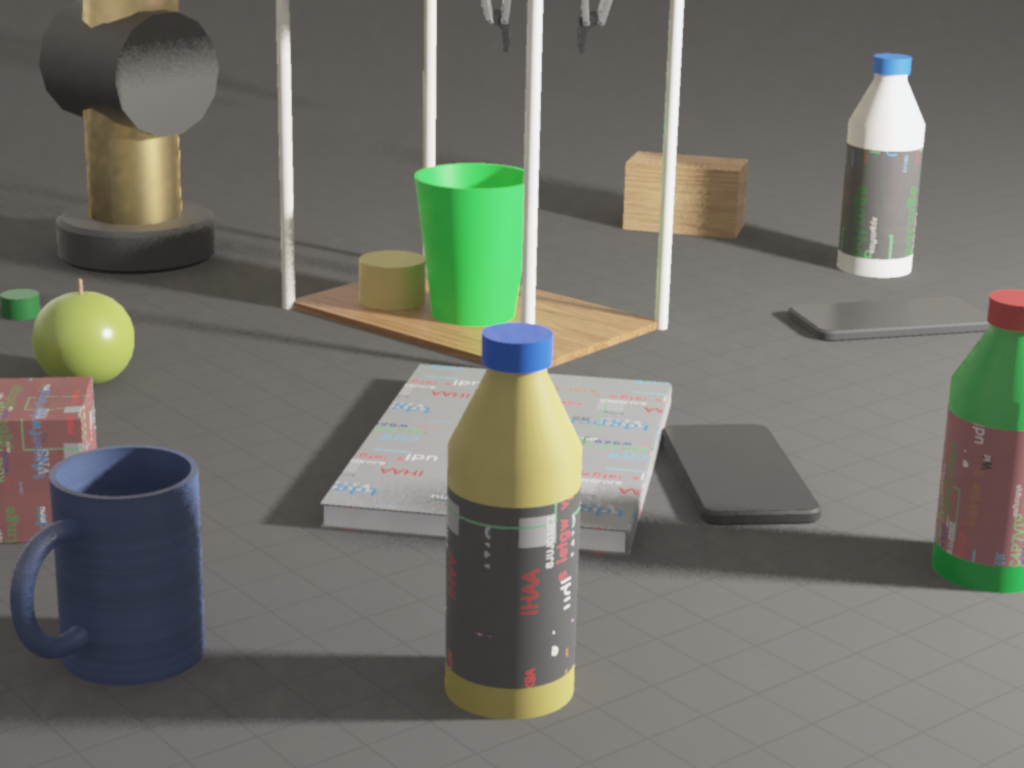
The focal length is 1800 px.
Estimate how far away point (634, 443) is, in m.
1.069
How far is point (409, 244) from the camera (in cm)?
155.8
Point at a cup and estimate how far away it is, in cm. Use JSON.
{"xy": [472, 240], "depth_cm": 128.6}
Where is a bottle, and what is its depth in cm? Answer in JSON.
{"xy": [512, 535], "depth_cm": 75.8}
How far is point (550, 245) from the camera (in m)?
1.565
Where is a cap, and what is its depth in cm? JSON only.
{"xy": [20, 304], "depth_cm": 132.1}
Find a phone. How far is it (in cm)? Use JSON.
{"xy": [739, 475], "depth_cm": 104.2}
